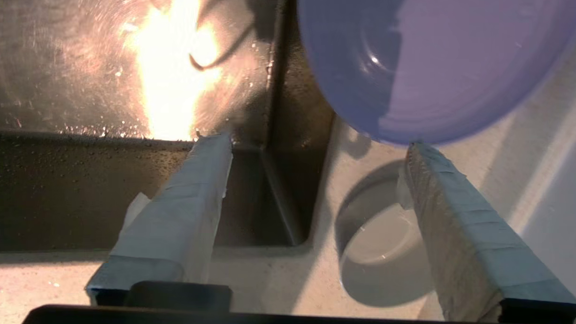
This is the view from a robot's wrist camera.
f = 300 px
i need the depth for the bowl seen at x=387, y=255 12.1 inches
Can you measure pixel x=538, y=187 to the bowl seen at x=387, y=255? 6.1 inches
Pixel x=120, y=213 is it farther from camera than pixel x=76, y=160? no
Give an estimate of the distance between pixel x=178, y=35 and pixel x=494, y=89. 14.0 inches
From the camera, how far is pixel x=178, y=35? 15.3 inches
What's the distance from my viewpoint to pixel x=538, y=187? 11.0 inches
